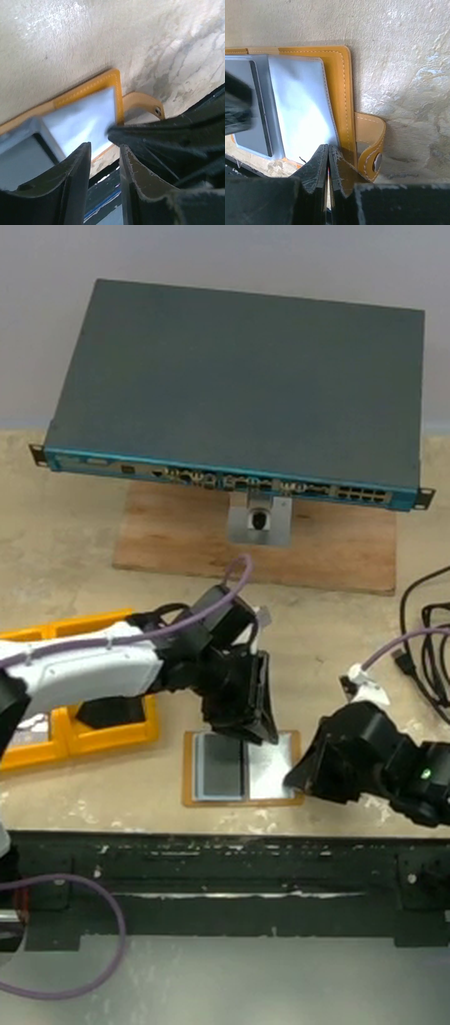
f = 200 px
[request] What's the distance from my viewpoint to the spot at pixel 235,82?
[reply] 11.7 centimetres
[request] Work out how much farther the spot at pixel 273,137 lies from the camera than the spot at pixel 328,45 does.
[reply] 4.8 centimetres
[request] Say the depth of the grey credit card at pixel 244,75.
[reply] 16.1 centimetres
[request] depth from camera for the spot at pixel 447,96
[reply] 10.1 centimetres
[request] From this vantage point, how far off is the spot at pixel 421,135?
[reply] 11.5 centimetres
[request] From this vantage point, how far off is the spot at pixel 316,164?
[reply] 10.0 centimetres
